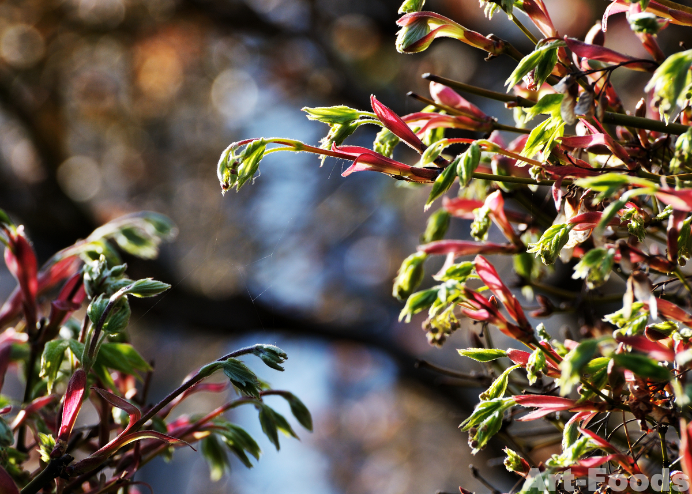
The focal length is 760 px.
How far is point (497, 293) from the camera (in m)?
0.299
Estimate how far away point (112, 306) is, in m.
0.268
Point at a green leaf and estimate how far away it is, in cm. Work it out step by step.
Location: (333, 114)
Edge pixels: (301, 109), (366, 114)
Size in the image = sqrt((366 - 301)^2 + (114 - 109)^2) = 65 px
Actual size: about 2.3 cm
Distance from the camera = focal length * actual size / size in the image = 760 * 2.3 / 65 = 26.9 cm
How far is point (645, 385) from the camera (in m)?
0.256
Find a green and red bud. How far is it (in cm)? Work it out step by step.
Location: (438, 28)
Edge pixels: (397, 23), (506, 42)
Size in the image = sqrt((506 - 397)^2 + (42 - 23)^2) = 111 px
Actual size: about 3.9 cm
Distance from the camera = focal length * actual size / size in the image = 760 * 3.9 / 111 = 26.7 cm
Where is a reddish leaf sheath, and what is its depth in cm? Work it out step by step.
Location: (70, 410)
Edge pixels: (56, 457), (82, 369)
Size in the image = sqrt((82 - 56)^2 + (457 - 369)^2) = 92 px
Actual size: about 3.2 cm
Distance from the camera = focal length * actual size / size in the image = 760 * 3.2 / 92 = 26.4 cm
